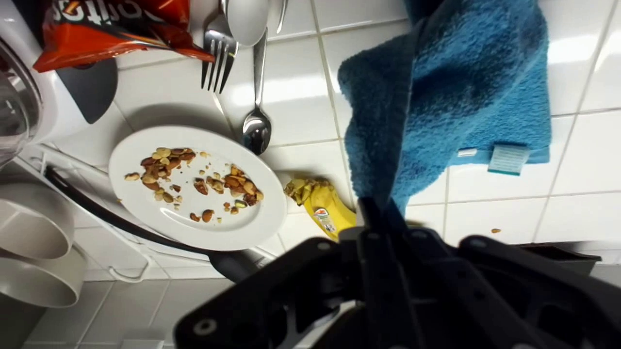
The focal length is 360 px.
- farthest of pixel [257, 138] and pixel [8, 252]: Pixel [8, 252].
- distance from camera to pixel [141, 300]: 58.1 cm.
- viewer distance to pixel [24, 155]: 43.4 cm.
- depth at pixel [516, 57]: 17.1 cm.
